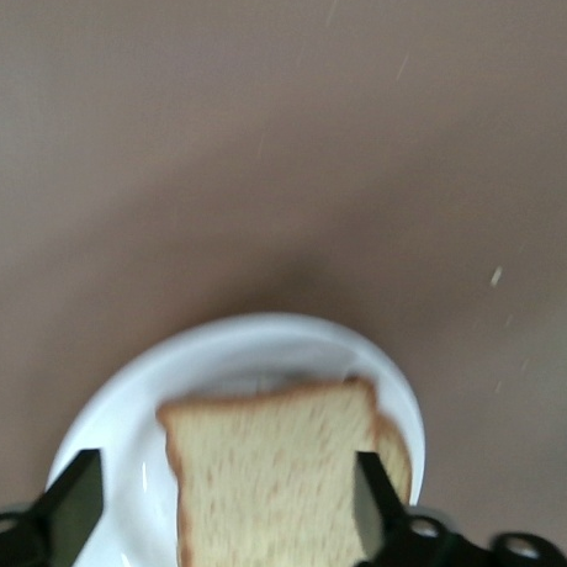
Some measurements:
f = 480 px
Is the white plate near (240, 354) on the gripper's line, within 0.03m? Return JSON.
Answer:
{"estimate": true}
How far in the gripper's pointing direction does the white plate lie beyond the fingertips in m? Return JSON.
Answer:
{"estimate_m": 0.092}
